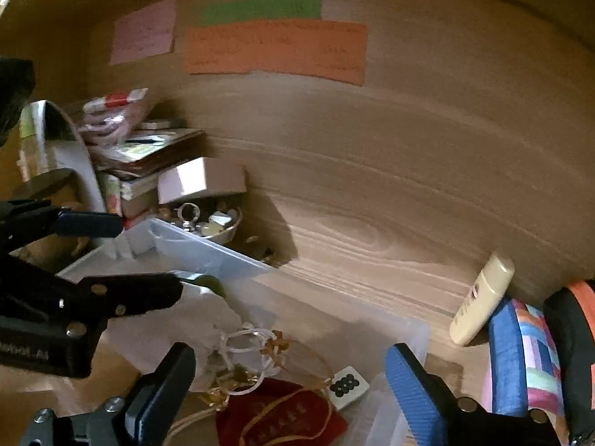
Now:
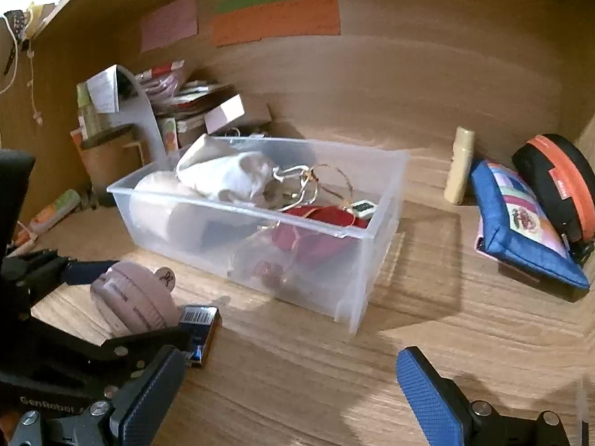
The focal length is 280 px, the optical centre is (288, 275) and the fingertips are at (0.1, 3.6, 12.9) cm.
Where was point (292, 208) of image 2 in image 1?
[246, 394]
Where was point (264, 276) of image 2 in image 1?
out of view
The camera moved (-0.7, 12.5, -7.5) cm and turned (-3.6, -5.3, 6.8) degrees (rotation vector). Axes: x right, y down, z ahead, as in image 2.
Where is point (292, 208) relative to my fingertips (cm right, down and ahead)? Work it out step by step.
Same point in image 1: (246, 394)
Lens distortion: small
With the camera's turn undone = (246, 394) rotated by (3.6, 5.3, -6.8) degrees = (286, 375)
Disparity in y = 375 - 208 = 167 px
Pixels from centre = 375 - 275 = 100 px
Depth = (focal length · move down - pixels from centre · move ahead) / disparity = (280 · 12.5 - 100 · (-7.5)) / 167 = (3500 - (-750)) / 167 = 4250 / 167 = 25.4 cm
Right of the camera = (x - centre x) · depth / focal length = (292 - 288) · 25.4 / 280 = 0.4 cm
Down from the camera = (y - centre y) · depth / focal length = (208 - 275) · 25.4 / 280 = -6.1 cm
Offset = (right, down, depth) - fingertips = (0.4, -6.1, 25.4) - (0.1, 3.6, 12.9) = (0.3, -9.7, 12.5) cm
Is that point where the fingertips would close? no
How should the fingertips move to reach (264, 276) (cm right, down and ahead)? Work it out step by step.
Same point in image 1: out of view, so can't triangulate
Depth by eye ≈ 19.4 cm
Right of the camera = (x - centre x) · depth / focal length = (264 - 288) · 19.4 / 280 = -1.7 cm
Down from the camera = (y - centre y) · depth / focal length = (276 - 275) · 19.4 / 280 = 0.1 cm
Offset = (right, down, depth) - fingertips = (-1.7, 0.1, 19.4) - (0.1, 3.6, 12.9) = (-1.8, -3.5, 6.5) cm
Is that point where the fingertips would close? no
